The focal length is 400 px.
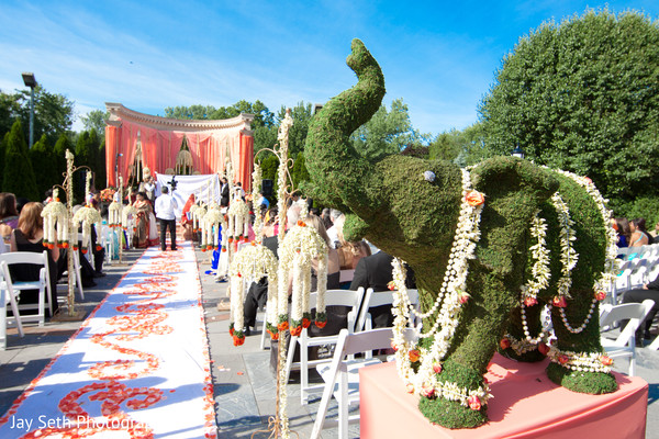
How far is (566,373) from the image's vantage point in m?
2.45

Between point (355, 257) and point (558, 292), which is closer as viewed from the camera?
point (558, 292)

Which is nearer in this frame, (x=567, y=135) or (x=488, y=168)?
(x=488, y=168)

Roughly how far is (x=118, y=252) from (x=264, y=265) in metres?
9.69

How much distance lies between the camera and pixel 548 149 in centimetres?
1333

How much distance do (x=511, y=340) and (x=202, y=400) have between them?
8.25ft

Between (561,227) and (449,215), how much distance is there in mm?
775

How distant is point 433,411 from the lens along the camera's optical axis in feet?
6.70

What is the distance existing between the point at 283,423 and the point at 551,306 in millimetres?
1842

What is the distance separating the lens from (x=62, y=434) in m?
2.81

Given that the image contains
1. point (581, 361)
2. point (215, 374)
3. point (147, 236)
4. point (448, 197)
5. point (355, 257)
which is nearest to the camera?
point (448, 197)

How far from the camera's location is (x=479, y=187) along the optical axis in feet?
6.97

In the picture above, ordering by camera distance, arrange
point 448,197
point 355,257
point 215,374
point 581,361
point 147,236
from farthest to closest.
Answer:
point 147,236, point 355,257, point 215,374, point 581,361, point 448,197

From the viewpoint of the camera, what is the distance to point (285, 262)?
7.25 ft

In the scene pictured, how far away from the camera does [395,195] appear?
6.48 ft

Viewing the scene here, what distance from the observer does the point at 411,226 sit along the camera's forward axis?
2.00 metres

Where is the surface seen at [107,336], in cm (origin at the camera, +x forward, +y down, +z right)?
(483, 142, -271)

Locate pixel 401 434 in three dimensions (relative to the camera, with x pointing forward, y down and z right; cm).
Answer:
(224, 121, 41)

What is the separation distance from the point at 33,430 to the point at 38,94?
3288cm

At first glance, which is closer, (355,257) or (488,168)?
(488,168)

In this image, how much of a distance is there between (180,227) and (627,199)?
16.0 meters

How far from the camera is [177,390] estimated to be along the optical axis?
350cm

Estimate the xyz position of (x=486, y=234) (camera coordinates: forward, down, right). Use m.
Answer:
(2.13, 0.08, 0.84)
